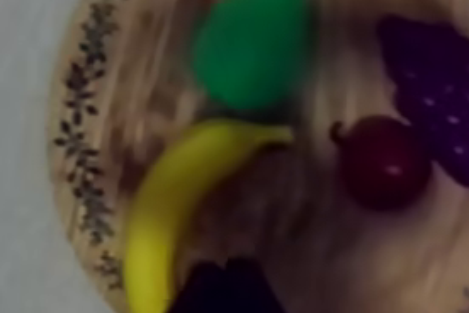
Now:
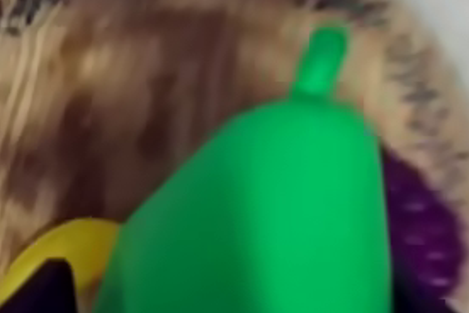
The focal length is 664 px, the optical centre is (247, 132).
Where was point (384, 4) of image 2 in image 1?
out of view
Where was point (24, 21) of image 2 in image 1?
out of view
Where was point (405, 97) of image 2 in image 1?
out of view
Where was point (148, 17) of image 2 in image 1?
out of view
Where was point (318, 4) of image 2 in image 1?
out of view
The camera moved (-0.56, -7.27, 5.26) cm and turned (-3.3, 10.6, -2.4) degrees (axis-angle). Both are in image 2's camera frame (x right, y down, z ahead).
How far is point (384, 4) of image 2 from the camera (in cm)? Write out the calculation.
Same point in image 1: out of view, so can't triangulate
Depth: about 31.4 cm
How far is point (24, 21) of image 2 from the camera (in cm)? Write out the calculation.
Same point in image 1: out of view, so can't triangulate
Depth: about 31.5 cm
